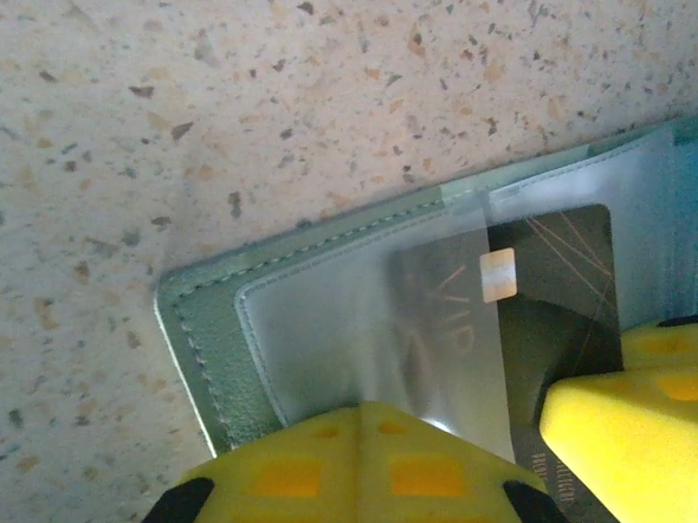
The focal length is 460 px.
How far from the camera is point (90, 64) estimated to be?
0.07 metres

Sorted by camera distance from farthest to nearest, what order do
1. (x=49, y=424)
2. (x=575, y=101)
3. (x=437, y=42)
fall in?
(x=575, y=101) > (x=437, y=42) > (x=49, y=424)

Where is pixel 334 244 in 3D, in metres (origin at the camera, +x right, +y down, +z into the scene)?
(-0.003, -0.003, 0.087)

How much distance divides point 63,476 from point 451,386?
0.07 metres

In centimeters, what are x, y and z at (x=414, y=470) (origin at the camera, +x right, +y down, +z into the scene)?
(1.0, 3.2, 6.9)

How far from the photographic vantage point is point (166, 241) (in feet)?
0.24

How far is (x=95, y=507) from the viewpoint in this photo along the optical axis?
0.248ft

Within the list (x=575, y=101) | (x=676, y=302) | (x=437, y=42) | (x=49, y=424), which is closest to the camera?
(x=49, y=424)

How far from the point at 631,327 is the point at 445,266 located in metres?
0.07

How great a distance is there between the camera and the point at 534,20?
0.10m

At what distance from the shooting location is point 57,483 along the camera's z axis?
0.07 m

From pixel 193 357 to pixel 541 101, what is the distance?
0.09m

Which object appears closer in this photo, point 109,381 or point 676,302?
point 109,381

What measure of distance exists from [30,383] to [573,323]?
0.347ft

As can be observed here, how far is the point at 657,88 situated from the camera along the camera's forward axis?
0.412 ft

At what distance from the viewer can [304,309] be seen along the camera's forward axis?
8.6cm

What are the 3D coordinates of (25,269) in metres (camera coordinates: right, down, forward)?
(-0.047, 0.001, 0.066)

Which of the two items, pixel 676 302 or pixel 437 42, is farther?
pixel 676 302

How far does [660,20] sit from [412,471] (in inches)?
5.19

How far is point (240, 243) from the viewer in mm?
80

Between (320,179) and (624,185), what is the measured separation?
0.09 m

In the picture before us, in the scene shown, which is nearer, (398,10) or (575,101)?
(398,10)

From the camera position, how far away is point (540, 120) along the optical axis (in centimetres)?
10.7
